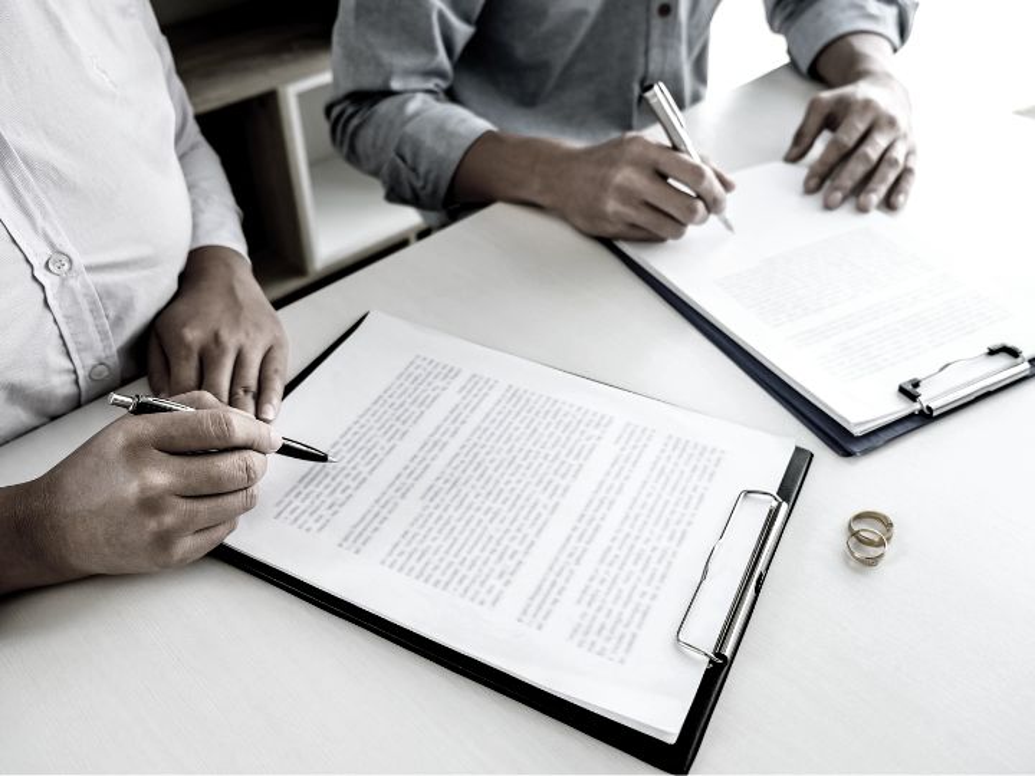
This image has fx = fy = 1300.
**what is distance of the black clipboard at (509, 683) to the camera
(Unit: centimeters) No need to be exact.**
Maybe 65 cm.

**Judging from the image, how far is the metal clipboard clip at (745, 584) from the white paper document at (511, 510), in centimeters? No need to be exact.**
About 14 cm.

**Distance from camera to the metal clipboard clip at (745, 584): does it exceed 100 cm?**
No.

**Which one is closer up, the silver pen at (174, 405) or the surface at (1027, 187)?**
That would be the silver pen at (174, 405).

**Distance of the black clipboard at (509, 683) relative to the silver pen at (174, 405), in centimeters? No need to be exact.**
About 25 cm.

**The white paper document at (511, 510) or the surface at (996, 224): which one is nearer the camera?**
Looks like the white paper document at (511, 510).

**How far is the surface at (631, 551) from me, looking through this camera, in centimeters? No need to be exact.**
That's 70 cm.

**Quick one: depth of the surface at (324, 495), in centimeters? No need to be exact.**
It's about 74 cm away.

